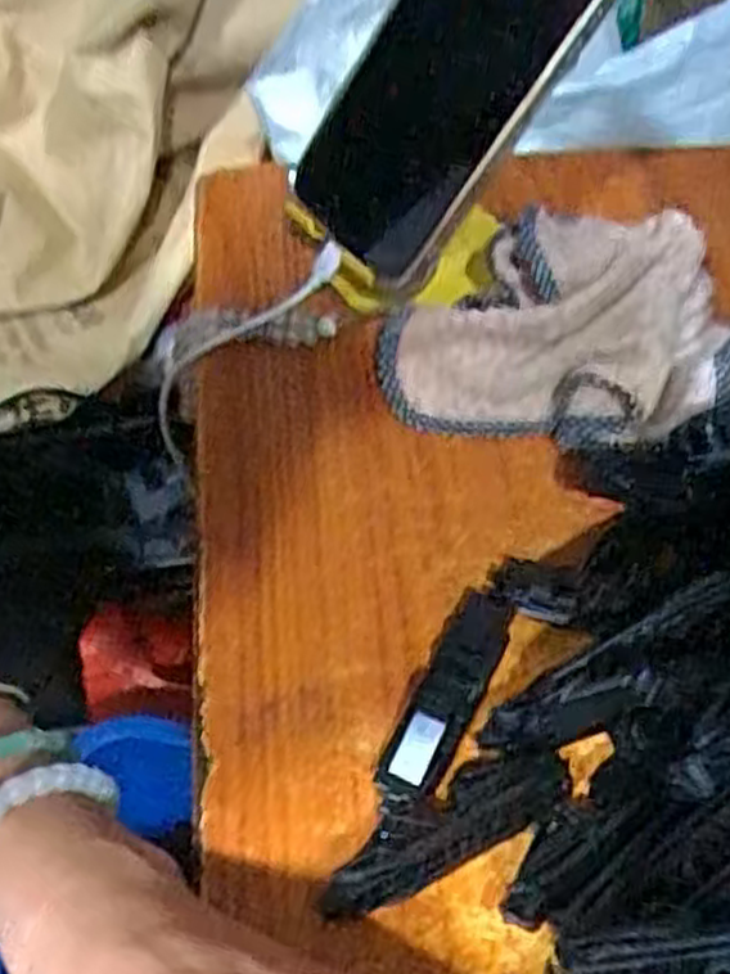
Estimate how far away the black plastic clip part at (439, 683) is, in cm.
31.8
